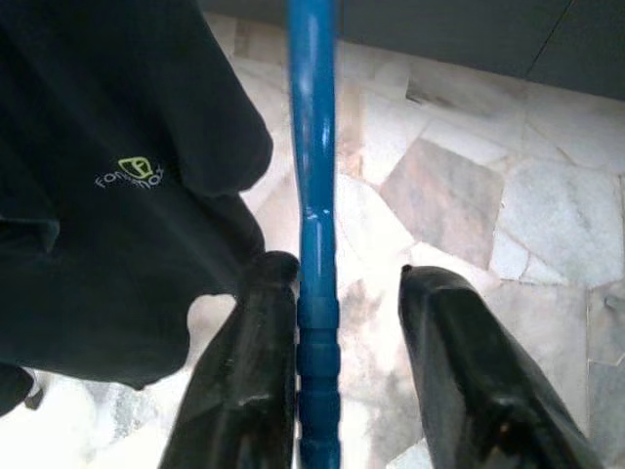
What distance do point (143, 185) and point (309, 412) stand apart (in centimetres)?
27.2

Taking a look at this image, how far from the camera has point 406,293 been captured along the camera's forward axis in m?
0.09

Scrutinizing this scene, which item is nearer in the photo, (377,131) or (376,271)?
(376,271)

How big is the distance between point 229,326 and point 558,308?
3.005ft

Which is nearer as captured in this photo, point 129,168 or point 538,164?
point 129,168

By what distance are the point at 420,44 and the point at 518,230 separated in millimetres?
452

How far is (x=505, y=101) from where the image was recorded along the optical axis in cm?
101.8

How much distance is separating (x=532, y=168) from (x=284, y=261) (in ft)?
3.29

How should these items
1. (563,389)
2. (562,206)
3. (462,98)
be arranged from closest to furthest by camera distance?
(563,389), (562,206), (462,98)

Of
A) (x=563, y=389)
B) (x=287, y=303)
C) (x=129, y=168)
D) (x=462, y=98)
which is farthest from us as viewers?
(x=462, y=98)

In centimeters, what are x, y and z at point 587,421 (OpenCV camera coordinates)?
(50.5, 35.5, 74.2)

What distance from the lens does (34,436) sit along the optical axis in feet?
2.53

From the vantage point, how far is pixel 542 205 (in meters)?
0.90

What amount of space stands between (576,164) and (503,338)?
1.07 m

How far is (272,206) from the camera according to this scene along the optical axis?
0.92m

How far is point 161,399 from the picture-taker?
0.78m

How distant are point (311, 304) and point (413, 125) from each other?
979mm

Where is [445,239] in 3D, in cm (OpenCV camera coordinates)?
(28.3, 1.6, 87.8)

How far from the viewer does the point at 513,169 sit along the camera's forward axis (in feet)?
3.09

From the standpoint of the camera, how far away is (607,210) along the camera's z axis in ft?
2.93

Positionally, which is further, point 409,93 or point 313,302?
point 409,93

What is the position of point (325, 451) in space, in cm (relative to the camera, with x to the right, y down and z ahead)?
(0.2, 4.7, 8.4)

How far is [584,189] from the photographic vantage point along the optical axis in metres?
0.92
